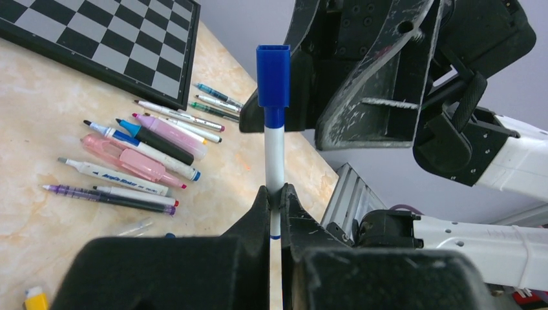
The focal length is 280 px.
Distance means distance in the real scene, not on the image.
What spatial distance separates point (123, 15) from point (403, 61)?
0.42 meters

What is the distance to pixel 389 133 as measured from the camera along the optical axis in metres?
0.17

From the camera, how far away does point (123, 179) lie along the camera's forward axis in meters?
0.29

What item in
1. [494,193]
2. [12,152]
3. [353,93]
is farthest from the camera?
[494,193]

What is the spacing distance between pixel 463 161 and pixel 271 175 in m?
0.19

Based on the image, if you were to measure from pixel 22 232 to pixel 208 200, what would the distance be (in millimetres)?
180

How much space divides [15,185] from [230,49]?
491 mm

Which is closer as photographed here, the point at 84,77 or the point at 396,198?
the point at 84,77

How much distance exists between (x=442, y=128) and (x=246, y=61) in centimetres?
49.5

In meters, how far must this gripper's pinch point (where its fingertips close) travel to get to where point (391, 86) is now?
0.09

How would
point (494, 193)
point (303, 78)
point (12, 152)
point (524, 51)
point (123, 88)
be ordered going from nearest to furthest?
point (303, 78) < point (524, 51) < point (12, 152) < point (123, 88) < point (494, 193)

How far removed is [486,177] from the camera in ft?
0.81

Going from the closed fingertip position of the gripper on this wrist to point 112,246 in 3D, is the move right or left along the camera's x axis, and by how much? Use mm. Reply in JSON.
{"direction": "left", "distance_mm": 21}

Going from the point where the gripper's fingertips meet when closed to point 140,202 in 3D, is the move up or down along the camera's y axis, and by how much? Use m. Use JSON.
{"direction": "down", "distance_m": 0.031}

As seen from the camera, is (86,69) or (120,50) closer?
(86,69)

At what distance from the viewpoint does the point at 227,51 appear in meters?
0.59

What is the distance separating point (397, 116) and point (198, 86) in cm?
37.6

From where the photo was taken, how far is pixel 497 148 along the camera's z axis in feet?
0.76

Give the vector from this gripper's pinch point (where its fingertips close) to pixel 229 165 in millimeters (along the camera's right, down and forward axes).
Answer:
(-73, -3, 271)

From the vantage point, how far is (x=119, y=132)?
313mm

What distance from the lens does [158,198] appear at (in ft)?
1.01

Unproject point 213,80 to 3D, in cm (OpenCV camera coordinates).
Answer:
(-11.8, -13.6, 50.8)

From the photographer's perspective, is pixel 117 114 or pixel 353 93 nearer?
pixel 353 93

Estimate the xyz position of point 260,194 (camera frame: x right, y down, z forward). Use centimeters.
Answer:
(-0.8, 1.8, 12.7)

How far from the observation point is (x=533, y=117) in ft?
1.61

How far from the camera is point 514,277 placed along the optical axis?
290mm

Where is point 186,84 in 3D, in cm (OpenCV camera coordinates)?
(-13.8, -10.6, 41.8)
